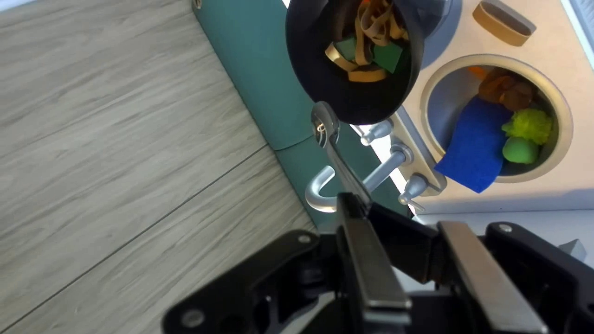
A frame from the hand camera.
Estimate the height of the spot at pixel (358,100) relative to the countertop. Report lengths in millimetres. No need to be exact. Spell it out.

seventy millimetres

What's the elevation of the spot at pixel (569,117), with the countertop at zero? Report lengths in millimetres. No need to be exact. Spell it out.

zero millimetres

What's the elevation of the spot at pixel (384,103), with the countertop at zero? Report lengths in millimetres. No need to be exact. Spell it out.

seventy-three millimetres

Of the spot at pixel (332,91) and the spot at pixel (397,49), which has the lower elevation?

the spot at pixel (397,49)

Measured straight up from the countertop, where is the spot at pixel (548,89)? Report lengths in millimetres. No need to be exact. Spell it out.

zero millimetres

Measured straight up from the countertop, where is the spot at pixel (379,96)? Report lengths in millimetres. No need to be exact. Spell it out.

sixty-three millimetres

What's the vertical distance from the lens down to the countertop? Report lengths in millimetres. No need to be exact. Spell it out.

three hundred sixty-one millimetres

